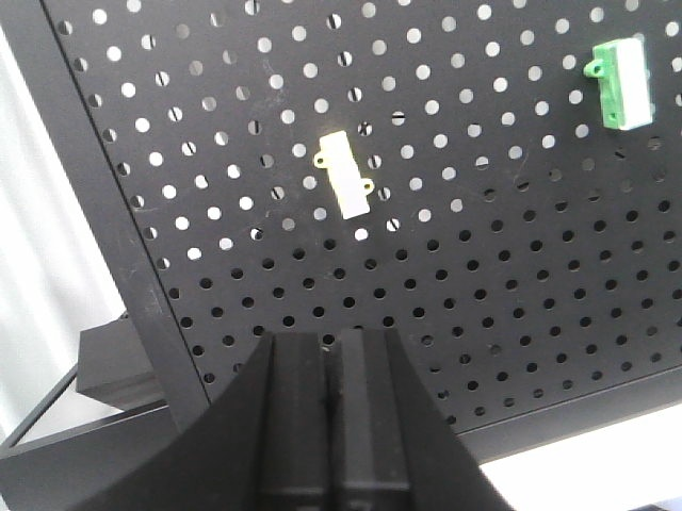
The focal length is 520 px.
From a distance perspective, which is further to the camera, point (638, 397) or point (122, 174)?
point (638, 397)

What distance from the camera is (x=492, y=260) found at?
0.251m

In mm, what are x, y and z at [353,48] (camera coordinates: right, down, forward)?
(10, -79, 226)

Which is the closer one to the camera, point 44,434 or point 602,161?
point 602,161

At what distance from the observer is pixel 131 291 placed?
0.815 ft

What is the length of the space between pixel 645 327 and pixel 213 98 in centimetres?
23.5

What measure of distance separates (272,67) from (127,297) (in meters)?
0.126

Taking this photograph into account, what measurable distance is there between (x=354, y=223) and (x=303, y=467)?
0.175 metres

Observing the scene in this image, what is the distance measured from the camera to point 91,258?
3.295ft

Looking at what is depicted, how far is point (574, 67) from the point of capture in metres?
0.233

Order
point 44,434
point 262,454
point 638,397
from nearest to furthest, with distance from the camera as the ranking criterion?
point 262,454
point 638,397
point 44,434

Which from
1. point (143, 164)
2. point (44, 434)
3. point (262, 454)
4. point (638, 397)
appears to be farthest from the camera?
point (44, 434)

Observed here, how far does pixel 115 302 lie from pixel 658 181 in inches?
38.46

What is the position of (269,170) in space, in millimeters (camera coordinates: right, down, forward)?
(-27, -28, 237)

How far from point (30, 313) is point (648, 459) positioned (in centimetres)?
102.6

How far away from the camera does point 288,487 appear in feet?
0.234

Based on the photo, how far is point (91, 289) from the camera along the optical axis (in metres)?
1.014

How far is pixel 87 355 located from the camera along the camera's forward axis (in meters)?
0.321

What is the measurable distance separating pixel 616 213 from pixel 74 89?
0.251 meters

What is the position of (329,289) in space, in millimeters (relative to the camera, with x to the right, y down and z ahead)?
(0, 28, 252)

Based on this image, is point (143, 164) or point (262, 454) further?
point (143, 164)

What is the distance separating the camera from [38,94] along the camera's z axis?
22.7 centimetres

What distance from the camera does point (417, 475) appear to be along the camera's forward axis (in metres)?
0.069
